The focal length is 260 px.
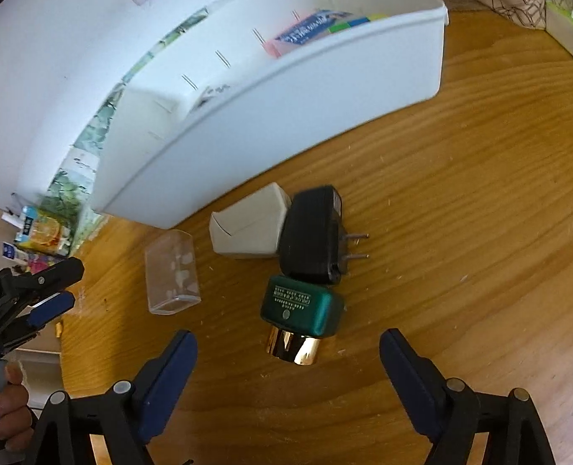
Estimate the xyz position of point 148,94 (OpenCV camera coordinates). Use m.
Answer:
(-0.193, -0.202, 0.293)

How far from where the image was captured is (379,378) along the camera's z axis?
0.123 m

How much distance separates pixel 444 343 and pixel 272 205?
13.2 centimetres

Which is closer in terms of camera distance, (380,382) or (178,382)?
(178,382)

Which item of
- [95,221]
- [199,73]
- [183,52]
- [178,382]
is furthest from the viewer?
[95,221]

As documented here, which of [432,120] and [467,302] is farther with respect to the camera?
[432,120]

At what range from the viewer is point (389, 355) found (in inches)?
3.41

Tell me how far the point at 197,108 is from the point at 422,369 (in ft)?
0.952

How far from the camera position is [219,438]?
14.8 centimetres

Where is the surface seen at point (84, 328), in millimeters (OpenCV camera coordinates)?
(-314, 136, 287)

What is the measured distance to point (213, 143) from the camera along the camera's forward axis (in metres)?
0.158

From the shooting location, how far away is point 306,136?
0.585 feet

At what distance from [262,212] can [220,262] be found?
0.060 meters

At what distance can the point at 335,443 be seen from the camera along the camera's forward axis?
0.384 feet

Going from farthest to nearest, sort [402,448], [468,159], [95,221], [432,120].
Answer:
[95,221], [432,120], [468,159], [402,448]

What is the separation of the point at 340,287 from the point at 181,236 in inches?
5.21

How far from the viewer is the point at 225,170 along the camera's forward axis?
187 mm

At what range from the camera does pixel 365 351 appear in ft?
0.432

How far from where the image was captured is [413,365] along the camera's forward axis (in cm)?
7.1

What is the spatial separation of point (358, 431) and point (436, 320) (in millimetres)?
80

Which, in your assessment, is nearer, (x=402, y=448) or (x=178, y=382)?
(x=178, y=382)

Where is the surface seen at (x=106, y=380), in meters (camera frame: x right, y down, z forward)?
(-0.234, 0.180, 0.230)

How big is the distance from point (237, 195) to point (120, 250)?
0.190 m
